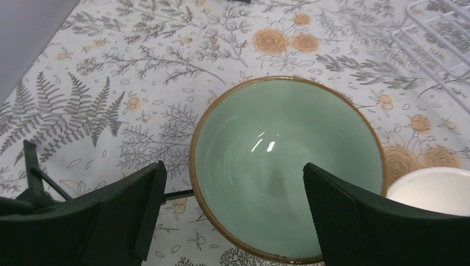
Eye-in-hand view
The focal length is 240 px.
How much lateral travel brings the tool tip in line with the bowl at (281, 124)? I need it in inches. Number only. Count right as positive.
1.5
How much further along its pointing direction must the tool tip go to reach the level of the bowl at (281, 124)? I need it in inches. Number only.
2.0
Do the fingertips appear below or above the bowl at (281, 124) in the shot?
below
